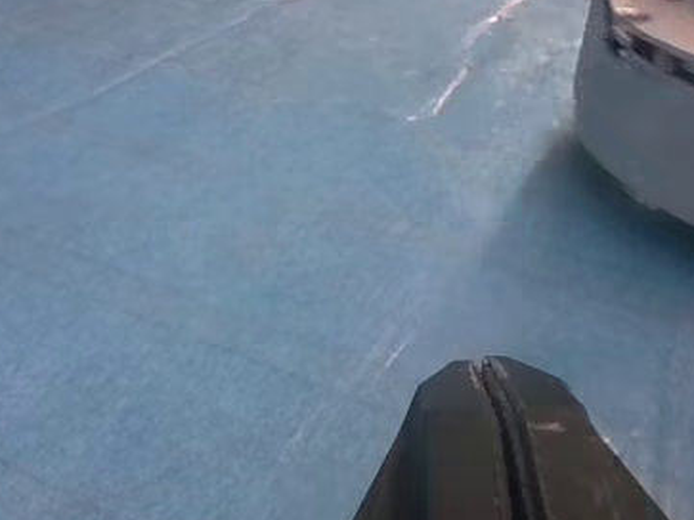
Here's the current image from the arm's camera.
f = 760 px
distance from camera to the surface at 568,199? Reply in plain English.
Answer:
Its depth is about 16.0 centimetres.
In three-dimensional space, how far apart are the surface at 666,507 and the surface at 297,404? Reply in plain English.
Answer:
Roughly 5.6 centimetres.
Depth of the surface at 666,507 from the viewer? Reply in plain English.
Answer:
9.9 centimetres from the camera.
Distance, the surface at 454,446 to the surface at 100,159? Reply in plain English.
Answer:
Close to 12.1 centimetres.
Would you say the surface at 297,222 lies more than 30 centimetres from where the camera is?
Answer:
no
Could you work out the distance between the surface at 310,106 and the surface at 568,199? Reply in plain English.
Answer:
It's about 6.8 centimetres.
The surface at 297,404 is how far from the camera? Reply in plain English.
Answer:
It's about 11.5 centimetres away.
